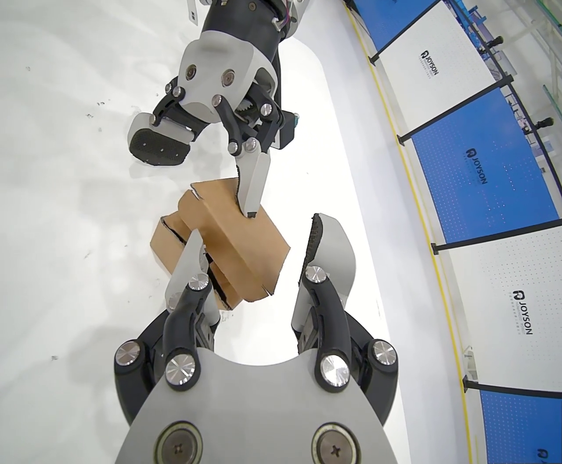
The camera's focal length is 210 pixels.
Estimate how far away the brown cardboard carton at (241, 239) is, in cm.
13.8
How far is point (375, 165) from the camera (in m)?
1.96
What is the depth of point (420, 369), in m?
1.57
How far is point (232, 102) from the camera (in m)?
0.15
